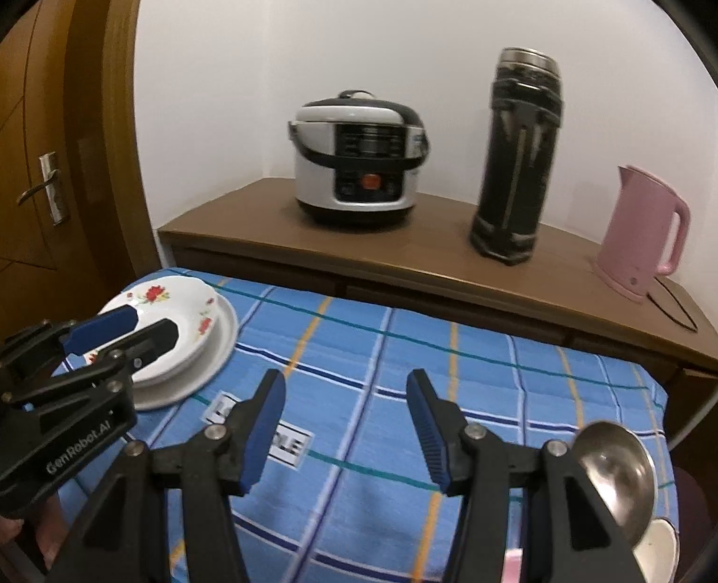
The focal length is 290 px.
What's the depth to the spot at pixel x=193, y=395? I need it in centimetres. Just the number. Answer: 23.2
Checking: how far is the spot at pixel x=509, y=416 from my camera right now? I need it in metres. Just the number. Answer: 0.237
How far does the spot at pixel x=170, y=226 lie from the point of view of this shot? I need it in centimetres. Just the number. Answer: 46.0
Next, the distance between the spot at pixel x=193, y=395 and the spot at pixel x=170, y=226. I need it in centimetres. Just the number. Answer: 38.2
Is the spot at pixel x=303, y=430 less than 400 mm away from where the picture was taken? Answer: yes
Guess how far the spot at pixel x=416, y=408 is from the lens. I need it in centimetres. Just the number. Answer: 10.5
